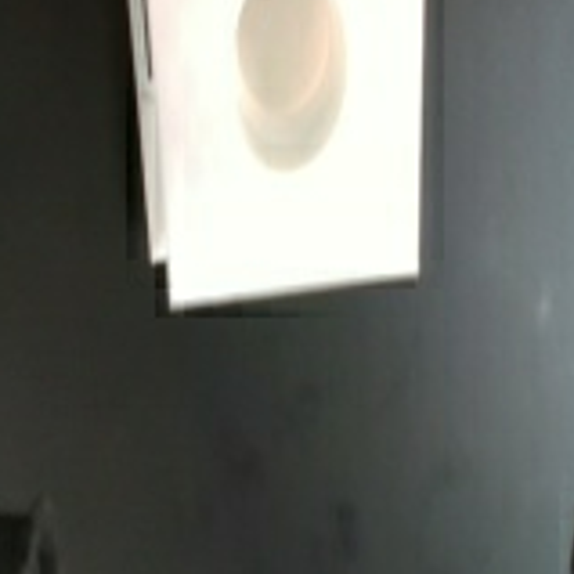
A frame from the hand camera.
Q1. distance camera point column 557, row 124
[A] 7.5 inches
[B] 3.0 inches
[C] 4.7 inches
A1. A

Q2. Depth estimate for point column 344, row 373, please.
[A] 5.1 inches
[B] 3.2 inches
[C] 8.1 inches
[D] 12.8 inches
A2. C

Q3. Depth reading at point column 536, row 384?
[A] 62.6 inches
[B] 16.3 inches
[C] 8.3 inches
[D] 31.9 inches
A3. C

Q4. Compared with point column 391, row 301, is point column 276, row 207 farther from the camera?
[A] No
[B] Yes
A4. A

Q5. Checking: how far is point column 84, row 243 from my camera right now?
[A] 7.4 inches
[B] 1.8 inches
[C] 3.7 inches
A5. A

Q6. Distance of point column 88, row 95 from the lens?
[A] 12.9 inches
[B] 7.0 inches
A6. B

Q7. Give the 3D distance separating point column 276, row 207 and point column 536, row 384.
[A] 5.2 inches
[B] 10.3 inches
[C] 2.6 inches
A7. A

